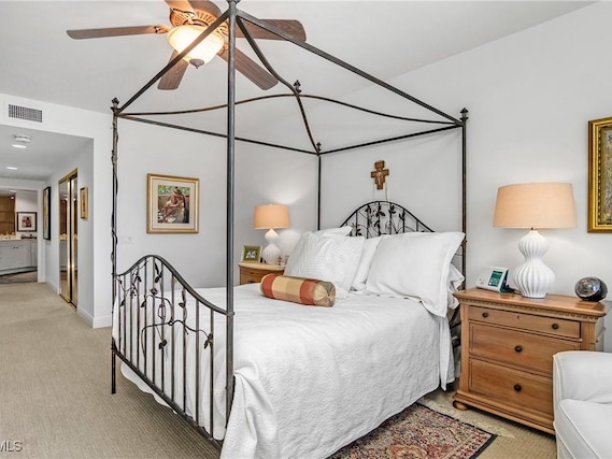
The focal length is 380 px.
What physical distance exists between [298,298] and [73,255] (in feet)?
15.1

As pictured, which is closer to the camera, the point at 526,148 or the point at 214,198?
the point at 526,148

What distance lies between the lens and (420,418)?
231cm

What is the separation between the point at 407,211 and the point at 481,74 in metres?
1.16

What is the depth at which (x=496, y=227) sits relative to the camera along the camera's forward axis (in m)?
2.52

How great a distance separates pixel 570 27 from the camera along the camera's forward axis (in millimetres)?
2460

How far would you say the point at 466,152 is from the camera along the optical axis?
292cm

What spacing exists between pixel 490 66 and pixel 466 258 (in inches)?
56.1

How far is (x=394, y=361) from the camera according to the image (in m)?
2.12

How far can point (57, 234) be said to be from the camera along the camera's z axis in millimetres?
6668

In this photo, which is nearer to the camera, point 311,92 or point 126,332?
point 126,332

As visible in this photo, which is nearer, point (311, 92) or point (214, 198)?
point (311, 92)

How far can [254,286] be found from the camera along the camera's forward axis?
10.1ft

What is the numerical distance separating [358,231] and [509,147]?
1.45 m

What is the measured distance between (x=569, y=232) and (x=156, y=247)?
4156mm

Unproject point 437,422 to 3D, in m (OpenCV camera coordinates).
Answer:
(0.77, 1.15, 2.27)

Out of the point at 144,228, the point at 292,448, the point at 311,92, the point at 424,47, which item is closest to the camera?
the point at 292,448

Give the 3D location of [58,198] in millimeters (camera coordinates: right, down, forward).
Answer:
(-4283, -540, 6371)

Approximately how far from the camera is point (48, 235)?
7.35m

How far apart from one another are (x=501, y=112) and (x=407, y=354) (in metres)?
1.84

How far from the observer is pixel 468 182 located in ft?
9.51

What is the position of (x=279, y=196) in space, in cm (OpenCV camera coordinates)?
(-34, -41, 465)

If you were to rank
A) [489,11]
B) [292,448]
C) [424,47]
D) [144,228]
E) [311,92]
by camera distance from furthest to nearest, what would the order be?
[144,228] > [311,92] > [424,47] > [489,11] > [292,448]
